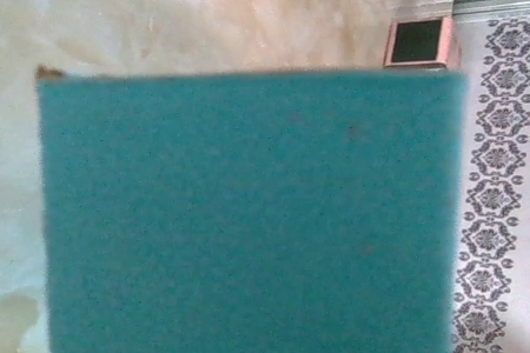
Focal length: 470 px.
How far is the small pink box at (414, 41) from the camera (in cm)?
41.7
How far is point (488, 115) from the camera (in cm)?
68.3
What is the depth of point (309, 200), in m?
0.048
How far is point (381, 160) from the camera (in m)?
0.046
